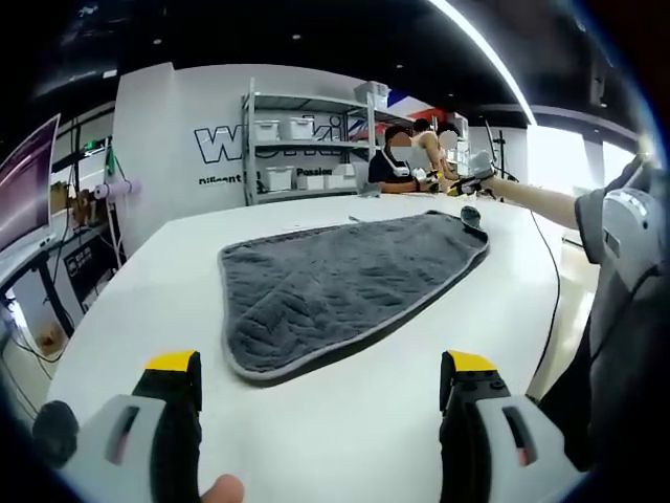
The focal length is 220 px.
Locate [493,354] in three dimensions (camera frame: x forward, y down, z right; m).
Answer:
(0.150, 0.092, 0.150)

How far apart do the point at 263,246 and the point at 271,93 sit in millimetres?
2541

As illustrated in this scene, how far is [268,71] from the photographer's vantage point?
2382 millimetres

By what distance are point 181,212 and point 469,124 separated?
7.021 m

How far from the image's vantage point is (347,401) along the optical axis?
132 millimetres

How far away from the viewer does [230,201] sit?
2723 mm

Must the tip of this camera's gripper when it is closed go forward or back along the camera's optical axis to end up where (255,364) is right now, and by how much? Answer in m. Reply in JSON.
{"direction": "forward", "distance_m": 0.024}

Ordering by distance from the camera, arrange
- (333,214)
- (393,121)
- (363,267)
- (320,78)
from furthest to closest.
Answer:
1. (393,121)
2. (320,78)
3. (333,214)
4. (363,267)

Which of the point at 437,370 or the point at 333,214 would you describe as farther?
the point at 333,214

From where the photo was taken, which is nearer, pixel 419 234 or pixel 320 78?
pixel 419 234

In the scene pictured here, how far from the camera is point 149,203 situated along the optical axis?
2.004 meters

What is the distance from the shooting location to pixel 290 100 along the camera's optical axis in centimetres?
229.4

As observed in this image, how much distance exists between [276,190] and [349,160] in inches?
59.77

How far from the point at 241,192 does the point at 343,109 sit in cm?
201.7

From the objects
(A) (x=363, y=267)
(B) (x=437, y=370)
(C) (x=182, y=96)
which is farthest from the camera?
(C) (x=182, y=96)

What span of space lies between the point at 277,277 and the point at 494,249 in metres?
0.460

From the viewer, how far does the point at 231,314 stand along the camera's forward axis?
0.659ft

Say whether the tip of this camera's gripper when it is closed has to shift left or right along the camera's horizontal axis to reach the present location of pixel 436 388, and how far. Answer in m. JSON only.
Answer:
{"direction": "right", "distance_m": 0.082}

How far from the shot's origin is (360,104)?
2.716 m

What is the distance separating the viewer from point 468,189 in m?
0.588

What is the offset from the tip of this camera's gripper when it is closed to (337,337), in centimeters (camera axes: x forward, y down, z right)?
(5.7, 2.0, 0.7)

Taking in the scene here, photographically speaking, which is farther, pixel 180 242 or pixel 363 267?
pixel 180 242

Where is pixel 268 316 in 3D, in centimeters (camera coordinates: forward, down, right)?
(18.1, 5.3, -5.5)

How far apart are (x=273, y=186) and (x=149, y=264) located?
2350 millimetres

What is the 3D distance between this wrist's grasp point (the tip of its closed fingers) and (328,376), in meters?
0.055

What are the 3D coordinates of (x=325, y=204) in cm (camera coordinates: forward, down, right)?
(100.6, -23.1, -3.3)

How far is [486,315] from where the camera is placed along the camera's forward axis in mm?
206
